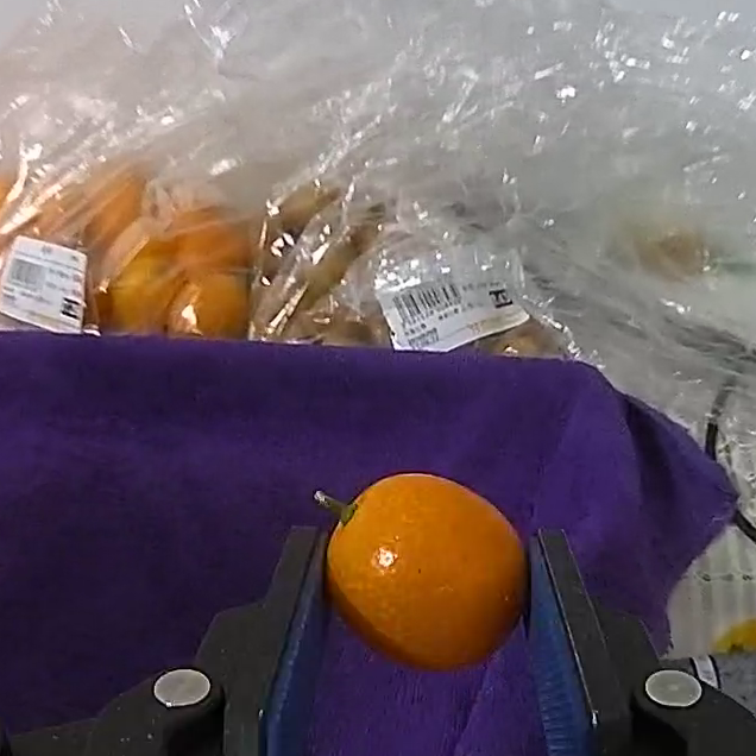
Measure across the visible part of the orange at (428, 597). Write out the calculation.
Real size ≈ 3.1 cm
Endpoints: (414, 473), (437, 669)
Size in the image = sqrt((437 - 414)^2 + (669 - 473)^2) = 197 px
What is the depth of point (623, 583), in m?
0.183
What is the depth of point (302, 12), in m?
0.283
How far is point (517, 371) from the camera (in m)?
0.236
